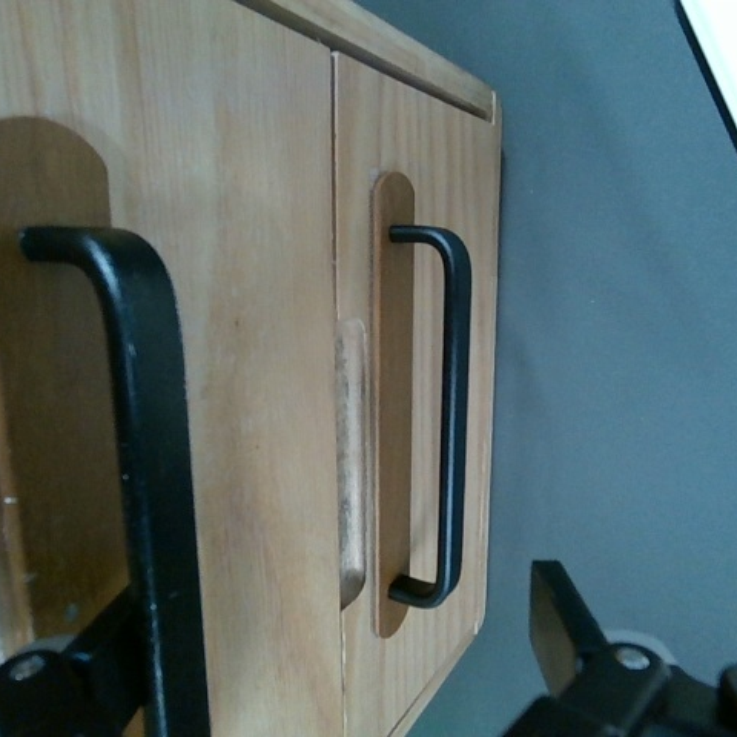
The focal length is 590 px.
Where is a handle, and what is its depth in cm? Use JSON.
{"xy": [122, 264], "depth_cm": 11.0}
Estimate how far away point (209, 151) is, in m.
0.163
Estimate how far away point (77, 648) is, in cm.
10.7
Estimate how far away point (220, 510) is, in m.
0.180
